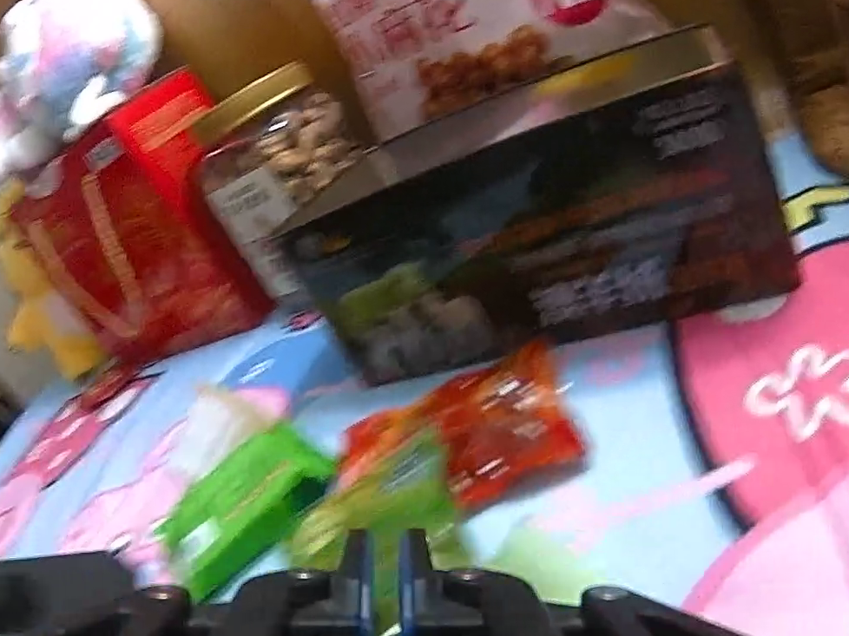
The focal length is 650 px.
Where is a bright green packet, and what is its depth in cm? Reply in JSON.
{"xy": [233, 502], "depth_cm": 24.1}
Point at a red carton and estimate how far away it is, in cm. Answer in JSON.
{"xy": [130, 225], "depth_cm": 44.2}
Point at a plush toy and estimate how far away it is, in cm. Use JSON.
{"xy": [69, 51], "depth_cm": 38.9}
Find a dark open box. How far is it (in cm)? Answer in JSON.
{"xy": [536, 241], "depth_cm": 21.9}
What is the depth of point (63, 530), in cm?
35.8
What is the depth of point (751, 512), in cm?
13.8
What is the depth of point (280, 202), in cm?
38.3
